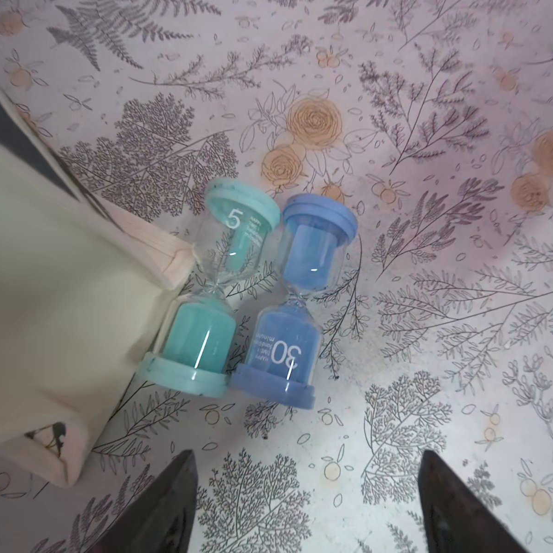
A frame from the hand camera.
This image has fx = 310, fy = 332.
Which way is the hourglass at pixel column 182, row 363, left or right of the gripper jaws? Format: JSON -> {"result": "left"}
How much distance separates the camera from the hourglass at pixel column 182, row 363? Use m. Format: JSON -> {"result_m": 0.140}
